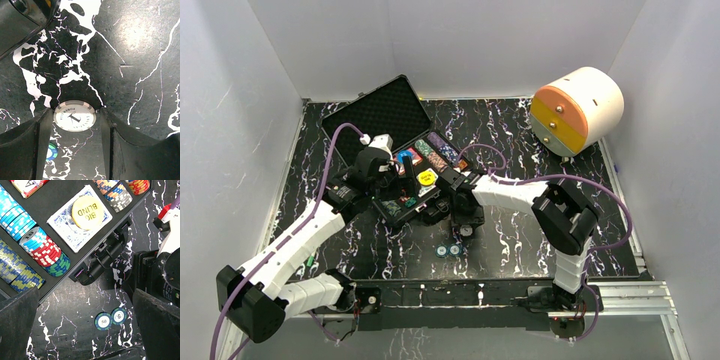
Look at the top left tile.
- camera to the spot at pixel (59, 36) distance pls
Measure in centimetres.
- 10.8 cm
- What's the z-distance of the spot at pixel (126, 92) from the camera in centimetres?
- 13.9 cm
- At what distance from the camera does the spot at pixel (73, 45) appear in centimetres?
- 11.2 cm
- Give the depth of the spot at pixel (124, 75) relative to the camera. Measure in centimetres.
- 12.9 cm
